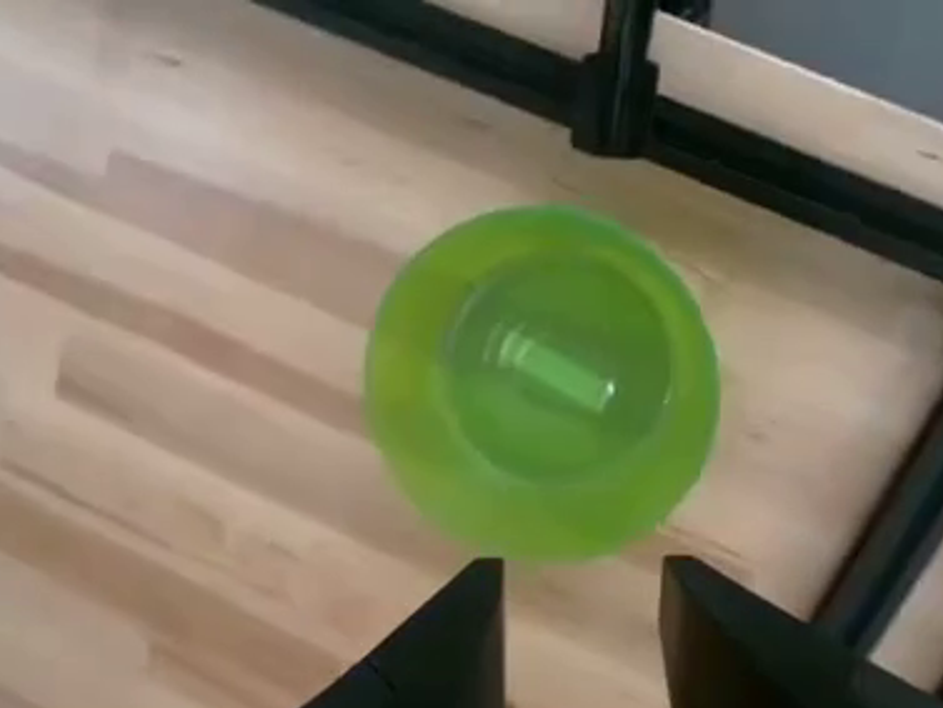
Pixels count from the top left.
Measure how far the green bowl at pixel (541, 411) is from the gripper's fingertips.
approximately 213 millimetres
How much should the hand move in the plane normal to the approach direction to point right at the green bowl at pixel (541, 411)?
left: 1 millimetre, then down: 42 millimetres
